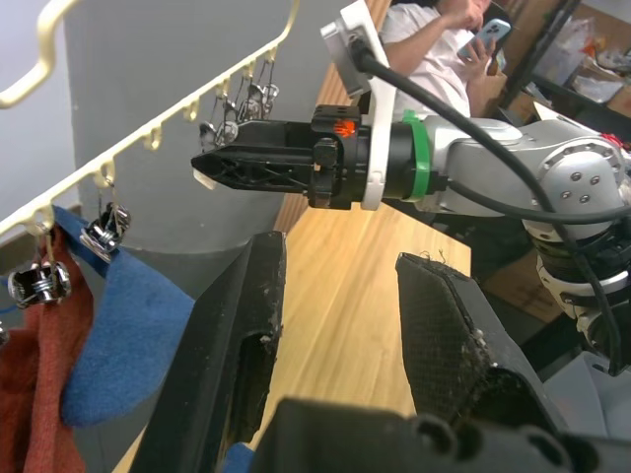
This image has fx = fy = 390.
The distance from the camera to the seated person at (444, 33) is 0.92 m.
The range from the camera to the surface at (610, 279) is 0.25 m.
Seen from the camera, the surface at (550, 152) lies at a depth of 0.21 m.
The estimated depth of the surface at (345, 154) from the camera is 0.22 m.
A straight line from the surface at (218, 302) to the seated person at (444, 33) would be 1.03 m long.
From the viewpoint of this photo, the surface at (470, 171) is 0.23 m away.
